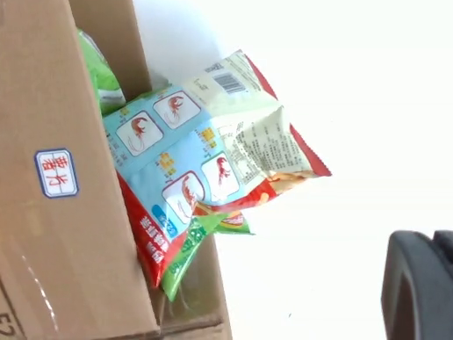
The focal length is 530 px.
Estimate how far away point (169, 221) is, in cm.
39.1
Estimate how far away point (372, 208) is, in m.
0.64
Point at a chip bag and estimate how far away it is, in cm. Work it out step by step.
Pixel: (205, 146)
Edges: (154, 92), (231, 212)
Size in pixels = sqrt((231 - 154)^2 + (212 - 92)^2) = 143 px
Actual size ≈ 11.7 cm
Depth = focal length * actual size / size in pixels = 530 * 11.7 / 143 = 43.4 cm
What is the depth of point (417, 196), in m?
0.63
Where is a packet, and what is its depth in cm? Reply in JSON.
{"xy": [111, 98], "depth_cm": 45.2}
